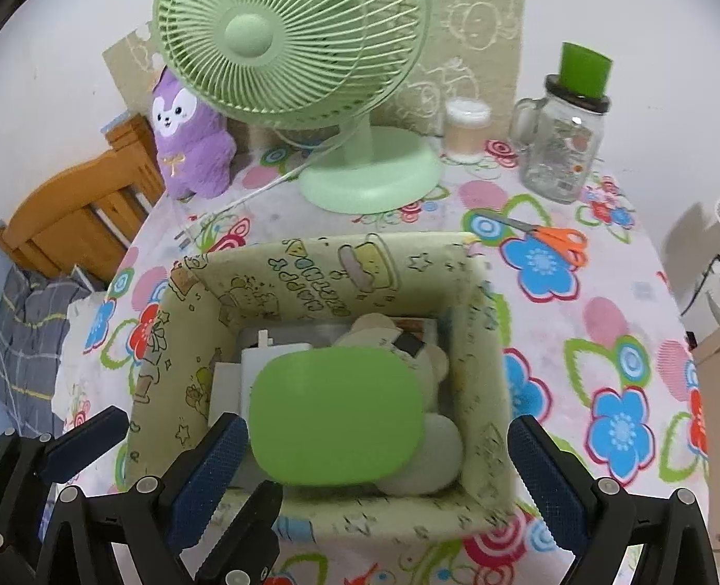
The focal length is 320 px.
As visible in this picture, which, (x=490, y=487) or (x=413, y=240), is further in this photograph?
(x=413, y=240)

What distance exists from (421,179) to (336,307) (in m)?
0.20

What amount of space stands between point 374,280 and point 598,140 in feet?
0.93

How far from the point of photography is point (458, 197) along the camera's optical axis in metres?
0.33

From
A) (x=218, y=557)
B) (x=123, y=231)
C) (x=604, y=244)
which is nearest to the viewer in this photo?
(x=218, y=557)

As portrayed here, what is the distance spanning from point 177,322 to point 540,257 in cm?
31.1

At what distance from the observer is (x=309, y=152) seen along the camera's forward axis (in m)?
0.42

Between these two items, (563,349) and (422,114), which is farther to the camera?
(422,114)

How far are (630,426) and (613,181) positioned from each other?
13.71 inches

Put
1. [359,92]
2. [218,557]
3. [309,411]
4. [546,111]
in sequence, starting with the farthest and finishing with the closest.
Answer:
1. [546,111]
2. [359,92]
3. [309,411]
4. [218,557]

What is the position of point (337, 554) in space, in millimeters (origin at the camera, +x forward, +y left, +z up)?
(163, 19, -176)

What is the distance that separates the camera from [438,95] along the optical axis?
1.205 ft

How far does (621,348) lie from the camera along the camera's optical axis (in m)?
0.21

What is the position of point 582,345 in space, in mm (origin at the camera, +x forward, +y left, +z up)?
(219, -186, -40)

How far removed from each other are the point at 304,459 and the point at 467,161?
374 millimetres

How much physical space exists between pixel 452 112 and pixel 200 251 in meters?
0.34

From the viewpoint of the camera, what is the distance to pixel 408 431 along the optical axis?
14.3 cm

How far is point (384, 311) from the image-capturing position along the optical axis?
22.4cm

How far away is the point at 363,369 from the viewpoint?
6.37 inches

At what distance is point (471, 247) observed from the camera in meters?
0.17

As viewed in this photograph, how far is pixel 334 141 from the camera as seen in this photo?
0.38m

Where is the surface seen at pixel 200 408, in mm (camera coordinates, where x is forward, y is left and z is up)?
(190, 111, -77)

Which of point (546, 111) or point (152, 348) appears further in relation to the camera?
point (546, 111)
